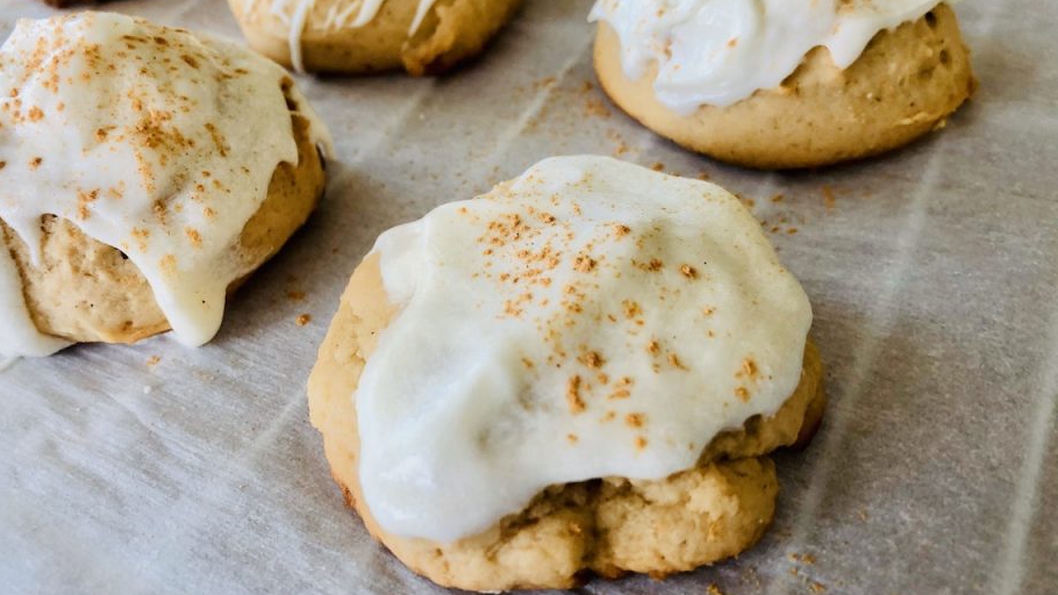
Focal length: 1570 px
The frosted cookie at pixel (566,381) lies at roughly 0.192 metres from the camera.
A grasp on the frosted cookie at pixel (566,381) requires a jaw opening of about 0.062 metres.
